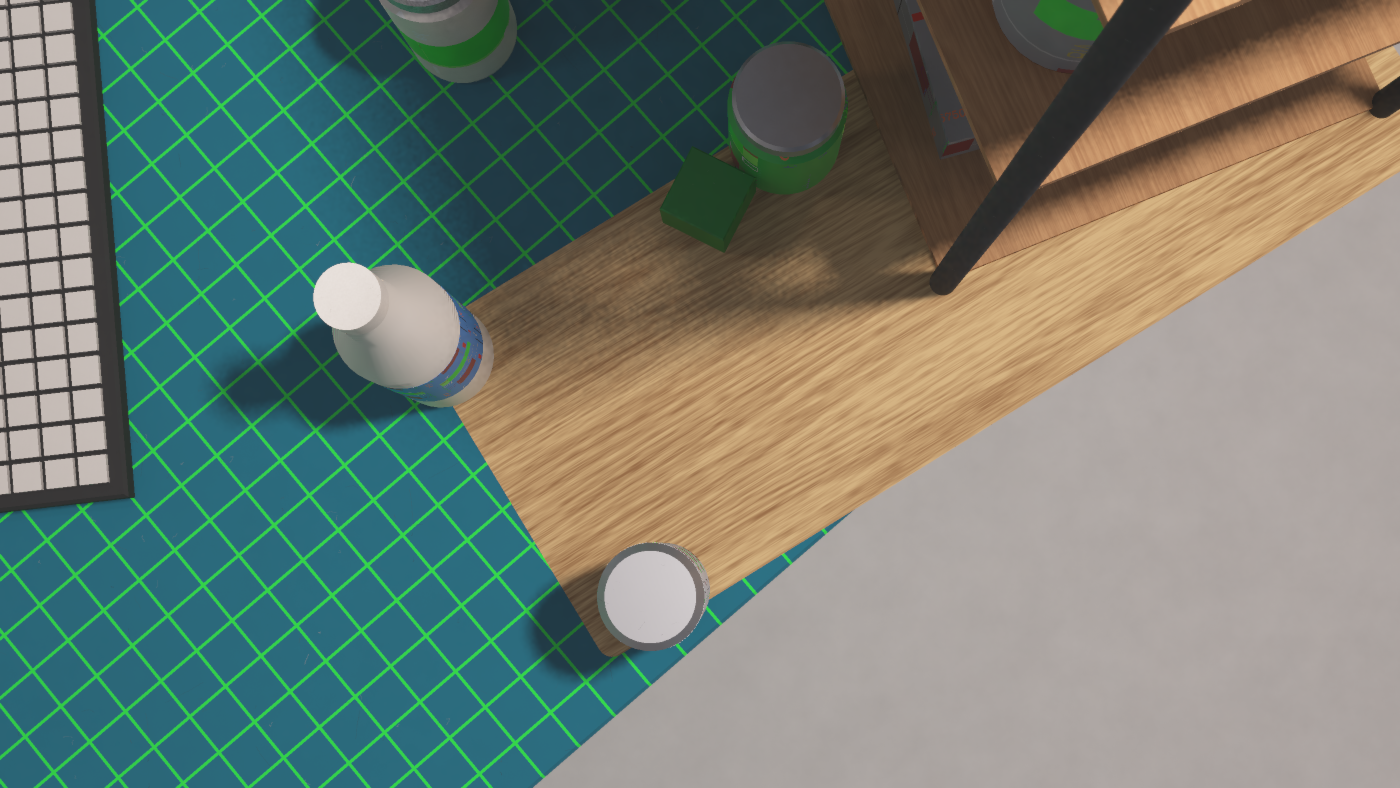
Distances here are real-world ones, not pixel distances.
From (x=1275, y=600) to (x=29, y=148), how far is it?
55.76 inches

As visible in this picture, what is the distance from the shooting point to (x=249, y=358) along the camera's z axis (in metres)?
0.961

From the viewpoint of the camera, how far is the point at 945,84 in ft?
3.019

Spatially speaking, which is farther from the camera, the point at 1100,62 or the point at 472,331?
the point at 472,331

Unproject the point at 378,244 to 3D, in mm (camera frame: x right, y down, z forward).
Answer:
(-188, -87, 965)

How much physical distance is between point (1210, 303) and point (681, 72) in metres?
1.093

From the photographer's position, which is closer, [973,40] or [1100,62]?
[1100,62]

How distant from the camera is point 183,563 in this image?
37.46 inches

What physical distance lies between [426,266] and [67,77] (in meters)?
0.236

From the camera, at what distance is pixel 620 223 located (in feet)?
3.158

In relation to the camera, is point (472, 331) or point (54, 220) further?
point (54, 220)

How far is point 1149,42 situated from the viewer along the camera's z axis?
0.473 meters

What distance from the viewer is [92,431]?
0.943m

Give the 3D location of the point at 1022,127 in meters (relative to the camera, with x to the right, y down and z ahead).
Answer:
(0.142, -0.117, 0.729)

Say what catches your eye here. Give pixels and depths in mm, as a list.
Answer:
- bottle [405,332]: 783 mm
- jar [786,116]: 863 mm

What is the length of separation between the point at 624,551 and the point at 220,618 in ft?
0.910

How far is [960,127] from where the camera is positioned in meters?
0.918

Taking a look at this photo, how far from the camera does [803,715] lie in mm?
1855
